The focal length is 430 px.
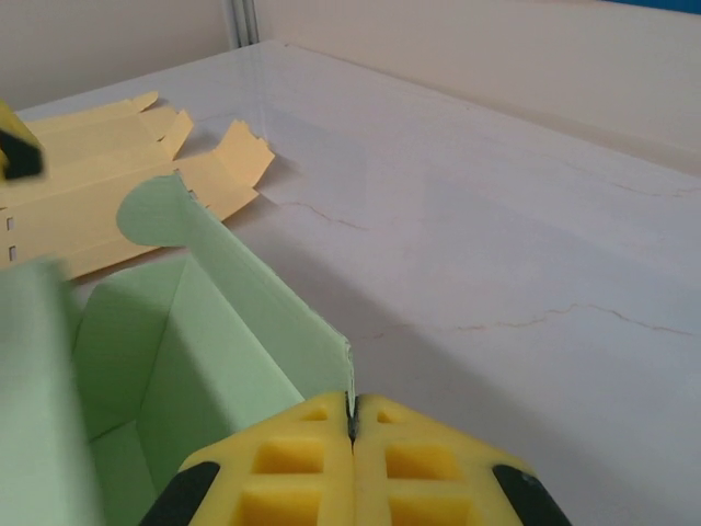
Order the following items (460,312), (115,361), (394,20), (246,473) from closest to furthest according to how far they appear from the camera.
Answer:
1. (246,473)
2. (115,361)
3. (460,312)
4. (394,20)

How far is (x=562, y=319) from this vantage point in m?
0.28

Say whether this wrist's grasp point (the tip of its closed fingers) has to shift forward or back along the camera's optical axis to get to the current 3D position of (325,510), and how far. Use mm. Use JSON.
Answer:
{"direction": "back", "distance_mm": 40}

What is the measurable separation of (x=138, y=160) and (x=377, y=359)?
13.03 inches

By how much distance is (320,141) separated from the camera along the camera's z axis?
1.530 feet

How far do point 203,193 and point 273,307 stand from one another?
29.2 centimetres

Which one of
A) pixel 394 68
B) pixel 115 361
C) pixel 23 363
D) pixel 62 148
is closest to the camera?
pixel 23 363

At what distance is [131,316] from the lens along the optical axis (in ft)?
0.67

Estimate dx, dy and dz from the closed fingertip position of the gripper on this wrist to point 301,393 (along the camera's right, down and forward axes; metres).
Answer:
(-0.015, 0.004, 0.031)

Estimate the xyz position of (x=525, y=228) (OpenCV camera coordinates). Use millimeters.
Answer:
(146, -29, 354)

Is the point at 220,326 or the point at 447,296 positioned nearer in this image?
the point at 220,326

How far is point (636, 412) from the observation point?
236 mm

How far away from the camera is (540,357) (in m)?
0.26

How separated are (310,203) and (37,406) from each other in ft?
0.92

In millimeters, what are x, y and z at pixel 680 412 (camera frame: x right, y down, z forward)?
(184, 83, 235)

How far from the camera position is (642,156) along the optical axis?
0.44 m

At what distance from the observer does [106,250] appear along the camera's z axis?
33.0cm

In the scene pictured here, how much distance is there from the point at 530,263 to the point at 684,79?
0.25 m

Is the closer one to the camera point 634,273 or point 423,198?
point 634,273

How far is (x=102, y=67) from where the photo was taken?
2.056ft

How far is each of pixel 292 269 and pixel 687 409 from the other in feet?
0.84

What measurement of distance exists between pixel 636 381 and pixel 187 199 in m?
0.27

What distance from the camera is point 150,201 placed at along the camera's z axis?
7.72 inches

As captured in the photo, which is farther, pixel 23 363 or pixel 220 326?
pixel 220 326

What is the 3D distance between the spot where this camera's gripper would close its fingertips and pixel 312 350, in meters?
0.02

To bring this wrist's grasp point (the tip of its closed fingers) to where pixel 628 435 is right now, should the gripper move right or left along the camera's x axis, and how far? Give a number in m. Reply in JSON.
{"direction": "right", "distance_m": 0.147}

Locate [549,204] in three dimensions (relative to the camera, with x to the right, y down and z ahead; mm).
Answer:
(178, -52, 379)
